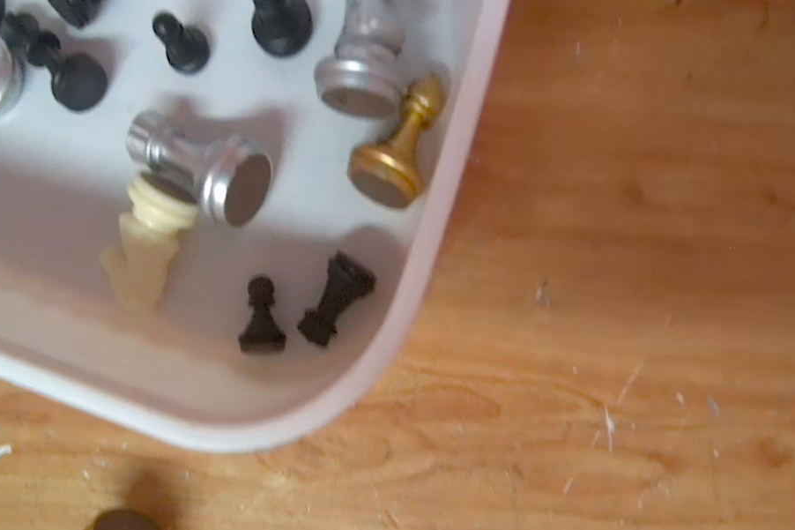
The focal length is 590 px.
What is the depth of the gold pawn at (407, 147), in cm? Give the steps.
Real size ≈ 3.7 cm
Edge pixels: (367, 195), (443, 106)
Size in pixels = √((443 − 367)² + (195 − 106)²) = 117 px
Distance = focal length × real size / size in pixels = 590 × 3.7 / 117 = 18.7 cm
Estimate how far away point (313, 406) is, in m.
0.138
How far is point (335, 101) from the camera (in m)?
0.190
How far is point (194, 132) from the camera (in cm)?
21.3
